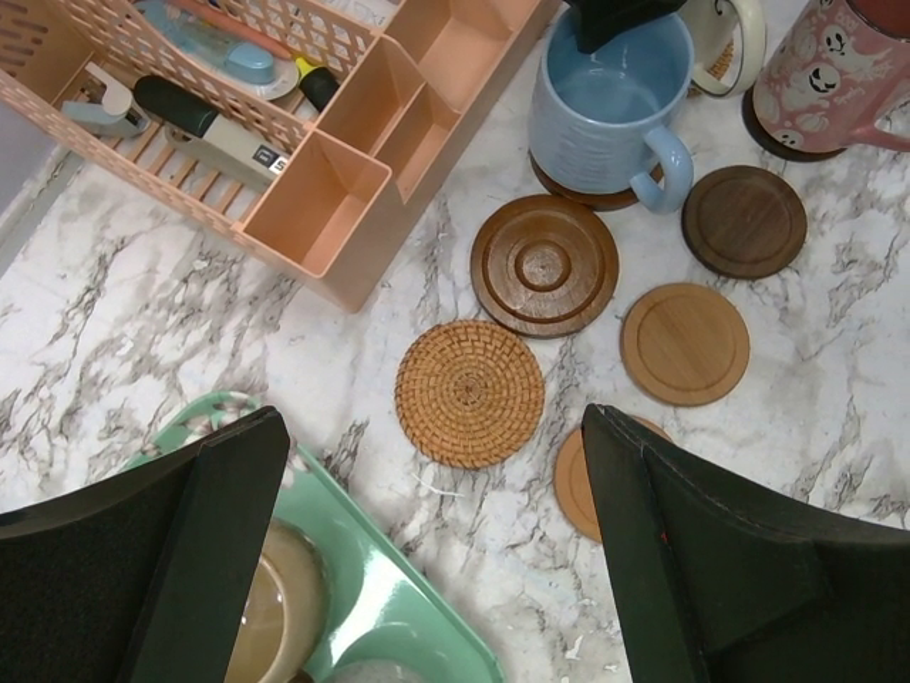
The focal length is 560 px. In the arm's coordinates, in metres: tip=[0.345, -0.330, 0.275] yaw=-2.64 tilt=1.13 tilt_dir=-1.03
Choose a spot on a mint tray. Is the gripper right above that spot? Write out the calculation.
Mint tray: at (387, 615)
Where the gripper would land: (475, 463)
Error right in the picture ≈ -0.062 m
Error up in the picture ≈ -0.100 m
Picture right, in the arm's axes = (cos(yaw), sin(yaw)) = (cos(-2.64), sin(-2.64)) = (-0.877, -0.481)
Picture up, in the arm's axes = (-sin(yaw), cos(yaw)) = (0.481, -0.877)
Move = error right × picture right + error up × picture up = -0.062 × (-0.877, -0.481) + (-0.100) × (0.481, -0.877) = (0.006, 0.118) m
Goal = tip + move = (0.345, -0.330) + (0.006, 0.118) = (0.351, -0.212) m
Length of the move = √(0.006² + 0.118²) = 0.118 m
Lined up (within 0.02 m)? 0.118 ≥ 0.02, so no
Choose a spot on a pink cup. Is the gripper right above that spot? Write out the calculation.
Pink cup: at (839, 71)
Where the gripper would land: (475, 463)
Error right in the picture ≈ 0.231 m
Error up in the picture ≈ 0.229 m
Picture right, in the arm's axes = (cos(yaw), sin(yaw)) = (cos(-2.64), sin(-2.64)) = (-0.877, -0.481)
Picture up, in the arm's axes = (-sin(yaw), cos(yaw)) = (0.481, -0.877)
Move = error right × picture right + error up × picture up = 0.231 × (-0.877, -0.481) + 0.229 × (0.481, -0.877) = (-0.092, -0.312) m
Goal = tip + move = (0.345, -0.330) + (-0.092, -0.312) = (0.253, -0.642) m
Length of the move = √((-0.092)² + (-0.312)²) = 0.325 m
Lined up (within 0.02 m)? 0.325 ≥ 0.02, so no
